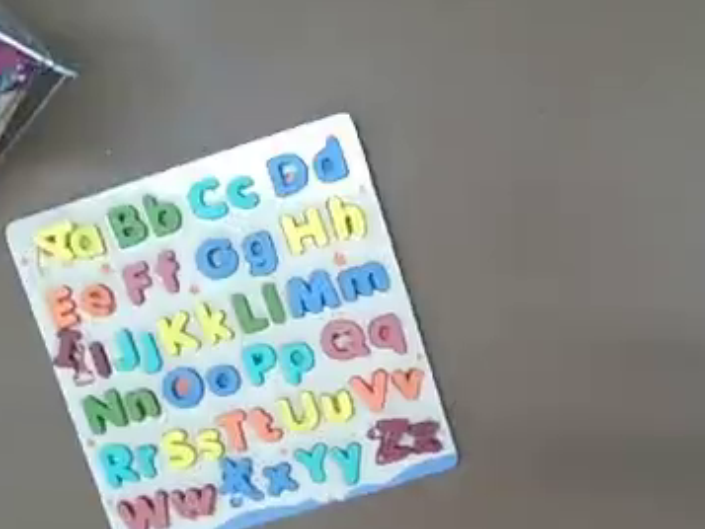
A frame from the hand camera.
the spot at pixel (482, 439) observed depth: 620 millimetres
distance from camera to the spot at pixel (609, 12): 605 millimetres
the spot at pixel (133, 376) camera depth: 654 millimetres
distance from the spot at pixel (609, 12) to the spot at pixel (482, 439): 355 millimetres
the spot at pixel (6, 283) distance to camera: 666 millimetres
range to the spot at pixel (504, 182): 616 millimetres
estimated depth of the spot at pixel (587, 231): 609 millimetres
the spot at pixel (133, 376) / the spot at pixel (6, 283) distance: 128 millimetres
